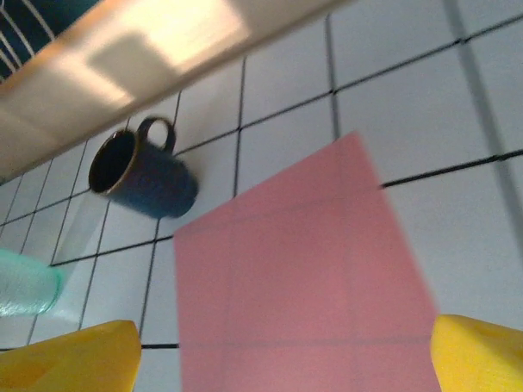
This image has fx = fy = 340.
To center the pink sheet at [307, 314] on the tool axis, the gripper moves 19 mm to the right and 93 mm down.
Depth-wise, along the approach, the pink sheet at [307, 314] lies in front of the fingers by 107 mm.
